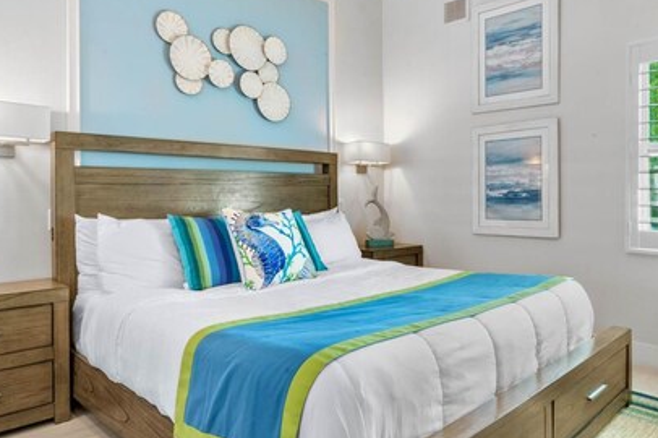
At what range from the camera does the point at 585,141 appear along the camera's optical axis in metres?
3.29

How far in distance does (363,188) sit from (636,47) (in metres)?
2.29

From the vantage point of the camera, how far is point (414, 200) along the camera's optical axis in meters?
4.38

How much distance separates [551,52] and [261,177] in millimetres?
2180

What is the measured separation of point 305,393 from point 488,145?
9.56 feet

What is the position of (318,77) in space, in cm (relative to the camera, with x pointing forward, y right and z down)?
(409, -8, -113)

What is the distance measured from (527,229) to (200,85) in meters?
2.45

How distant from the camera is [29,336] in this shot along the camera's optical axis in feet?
8.18

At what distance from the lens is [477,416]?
1625mm

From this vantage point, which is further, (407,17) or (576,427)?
(407,17)

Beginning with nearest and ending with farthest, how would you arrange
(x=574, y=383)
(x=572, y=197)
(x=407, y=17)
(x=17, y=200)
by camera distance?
(x=574, y=383)
(x=17, y=200)
(x=572, y=197)
(x=407, y=17)

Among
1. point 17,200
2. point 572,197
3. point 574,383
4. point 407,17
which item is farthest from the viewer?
point 407,17

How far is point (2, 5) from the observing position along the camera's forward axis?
2.74m

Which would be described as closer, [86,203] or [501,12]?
[86,203]

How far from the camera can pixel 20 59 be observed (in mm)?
2790

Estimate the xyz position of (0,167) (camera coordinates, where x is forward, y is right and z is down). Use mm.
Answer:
(2746, -1650, -265)

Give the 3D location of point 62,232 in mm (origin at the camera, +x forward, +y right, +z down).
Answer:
(2788, -1362, 64)

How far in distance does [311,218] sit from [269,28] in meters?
1.45

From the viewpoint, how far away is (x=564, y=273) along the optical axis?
3.43 metres

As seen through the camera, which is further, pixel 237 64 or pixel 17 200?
pixel 237 64

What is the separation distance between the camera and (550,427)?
74.2 inches

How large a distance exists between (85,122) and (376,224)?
2.33 m

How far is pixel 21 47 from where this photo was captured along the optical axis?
2790 mm
